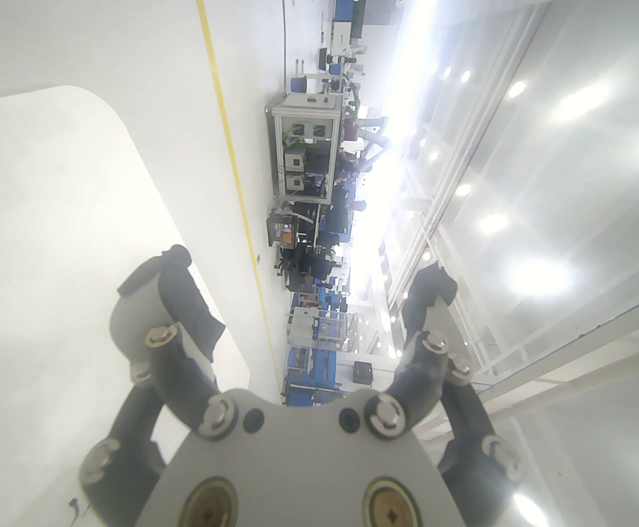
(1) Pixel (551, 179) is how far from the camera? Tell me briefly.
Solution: The distance from the camera to pixel (551, 179) is 159 inches.
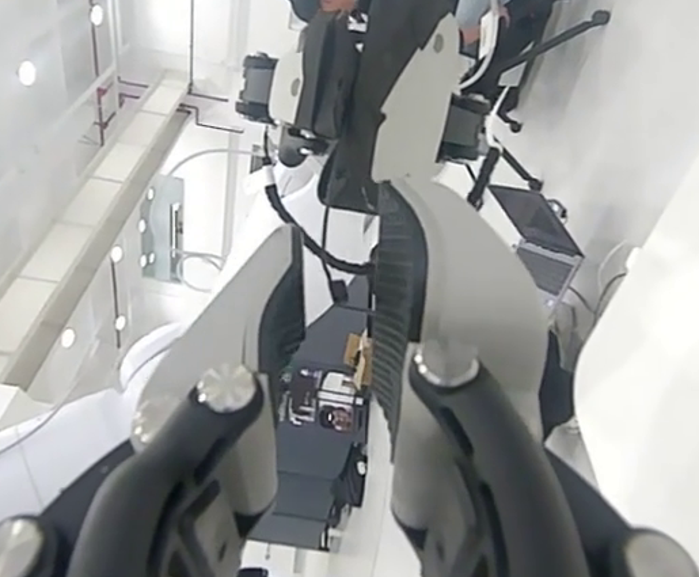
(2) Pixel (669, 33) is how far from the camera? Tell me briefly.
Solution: The distance from the camera to pixel (669, 33) is 66 inches.
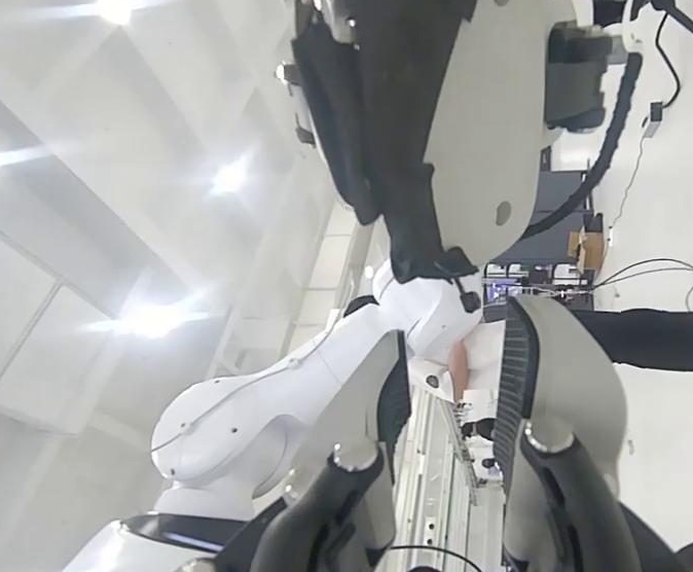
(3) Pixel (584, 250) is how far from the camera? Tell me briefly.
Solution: The distance from the camera to pixel (584, 250) is 164 inches.
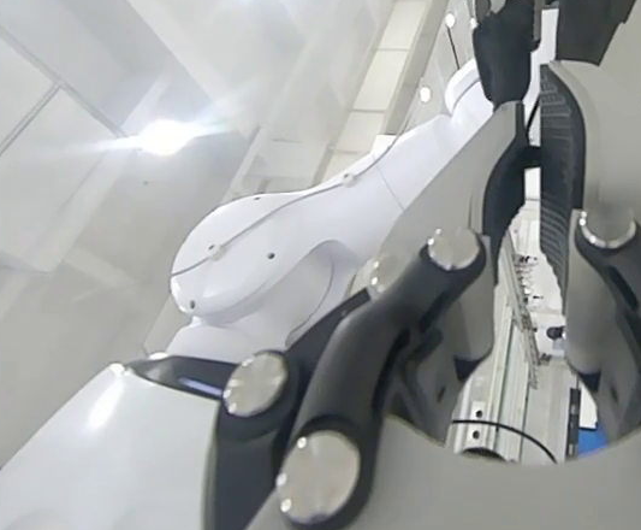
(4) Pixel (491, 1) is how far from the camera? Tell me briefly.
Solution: The distance from the camera to pixel (491, 1) is 5 inches.
